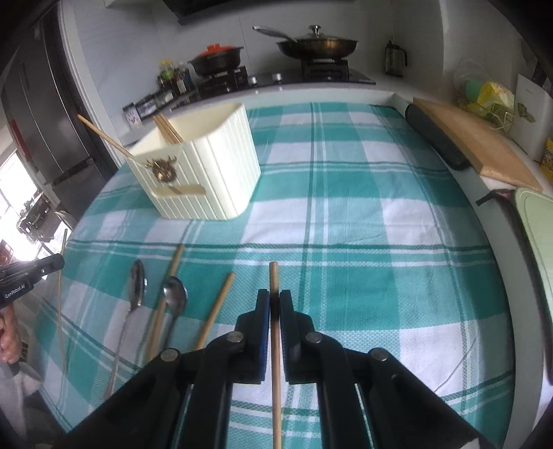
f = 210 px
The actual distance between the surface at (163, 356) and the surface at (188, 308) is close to 166 mm.
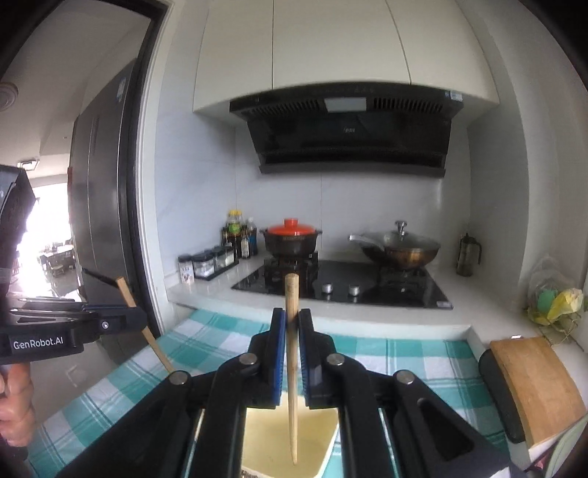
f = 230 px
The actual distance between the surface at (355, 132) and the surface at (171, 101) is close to 765 mm.
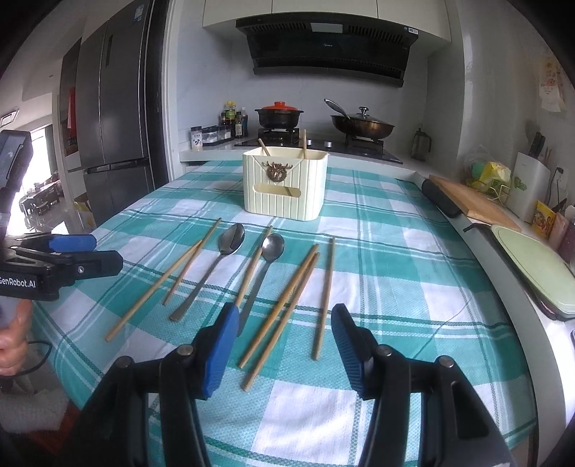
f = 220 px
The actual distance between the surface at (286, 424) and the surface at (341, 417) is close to 48 mm.
